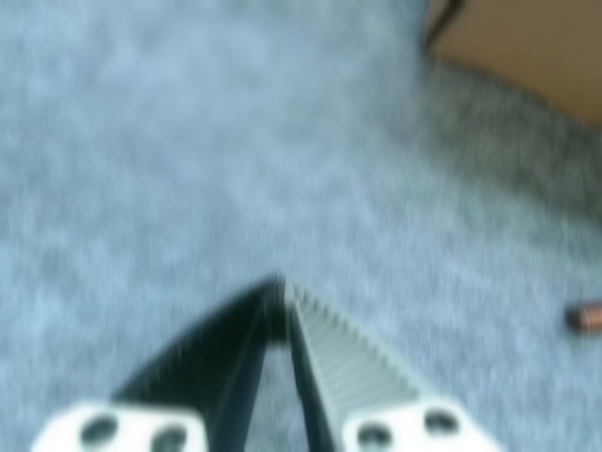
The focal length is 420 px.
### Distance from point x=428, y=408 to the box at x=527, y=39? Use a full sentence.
Measured point to point, the box at x=527, y=39 and point x=428, y=408 are 4.2 inches apart.

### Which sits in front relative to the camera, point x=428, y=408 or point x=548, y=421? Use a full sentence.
For point x=428, y=408 versus point x=548, y=421, closer to the camera is point x=428, y=408.

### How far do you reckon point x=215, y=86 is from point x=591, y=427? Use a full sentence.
The direct distance between point x=215, y=86 and point x=591, y=427 works out to 6.7 inches.

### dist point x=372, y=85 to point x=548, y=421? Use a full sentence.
Going straight from point x=372, y=85 to point x=548, y=421 covers 5.0 inches.

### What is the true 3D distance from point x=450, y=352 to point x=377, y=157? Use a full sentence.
Measured in 3D, the distance from point x=450, y=352 to point x=377, y=157 is 2.7 inches.

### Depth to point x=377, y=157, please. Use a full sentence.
The depth of point x=377, y=157 is 5.6 inches.

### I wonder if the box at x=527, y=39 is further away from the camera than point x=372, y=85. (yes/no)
no

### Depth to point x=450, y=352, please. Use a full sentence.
Measured from the camera, point x=450, y=352 is 5.5 inches away.

